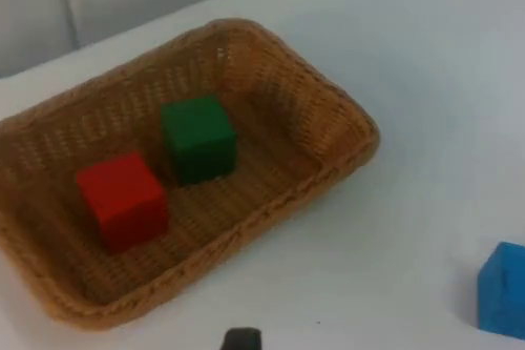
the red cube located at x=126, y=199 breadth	0.051 m
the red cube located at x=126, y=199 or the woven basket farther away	the woven basket
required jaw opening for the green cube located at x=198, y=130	0.053 m
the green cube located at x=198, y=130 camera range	0.504 m
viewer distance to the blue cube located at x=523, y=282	0.456 m
